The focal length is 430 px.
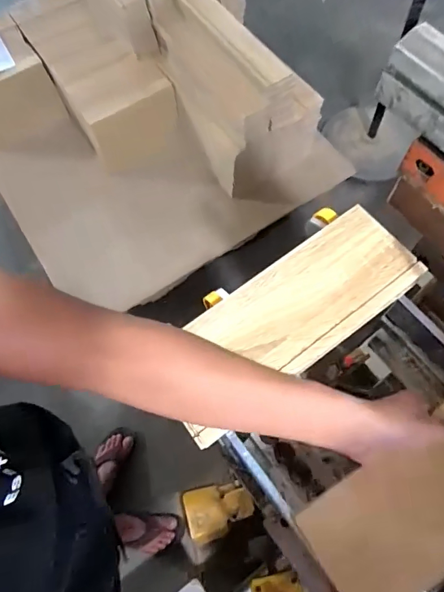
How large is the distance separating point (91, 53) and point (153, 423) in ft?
4.264

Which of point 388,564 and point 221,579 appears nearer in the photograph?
point 388,564

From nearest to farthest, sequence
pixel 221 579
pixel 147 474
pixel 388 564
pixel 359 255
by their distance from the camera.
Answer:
pixel 388 564 → pixel 359 255 → pixel 221 579 → pixel 147 474

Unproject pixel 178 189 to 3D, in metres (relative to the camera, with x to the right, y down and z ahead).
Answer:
(-0.161, -0.397, 1.613)

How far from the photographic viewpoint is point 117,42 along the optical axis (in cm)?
149.9

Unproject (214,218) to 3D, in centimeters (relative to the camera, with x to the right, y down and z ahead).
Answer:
(-2.7, -29.5, 164.5)

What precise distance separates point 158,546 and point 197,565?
13.1 cm

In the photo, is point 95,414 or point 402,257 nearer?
point 402,257

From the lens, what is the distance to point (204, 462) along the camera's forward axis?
1.459 metres

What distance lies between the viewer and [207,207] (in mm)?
1627

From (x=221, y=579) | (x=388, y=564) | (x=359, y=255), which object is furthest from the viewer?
(x=221, y=579)

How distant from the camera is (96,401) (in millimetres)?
1448

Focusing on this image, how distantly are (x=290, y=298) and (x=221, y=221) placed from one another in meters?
1.191

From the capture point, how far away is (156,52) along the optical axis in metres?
1.508

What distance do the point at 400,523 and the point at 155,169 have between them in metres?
1.426

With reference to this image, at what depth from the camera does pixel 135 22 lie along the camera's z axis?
1436 millimetres

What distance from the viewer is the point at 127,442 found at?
1359 millimetres

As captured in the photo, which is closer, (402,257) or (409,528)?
(409,528)

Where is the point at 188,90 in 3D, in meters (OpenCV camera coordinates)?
(-0.122, -0.762, 1.600)

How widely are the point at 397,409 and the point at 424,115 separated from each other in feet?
0.947

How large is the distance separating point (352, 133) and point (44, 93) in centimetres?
120.4

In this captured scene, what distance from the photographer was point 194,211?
1645mm

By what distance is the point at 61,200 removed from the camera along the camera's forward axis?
1.707 meters
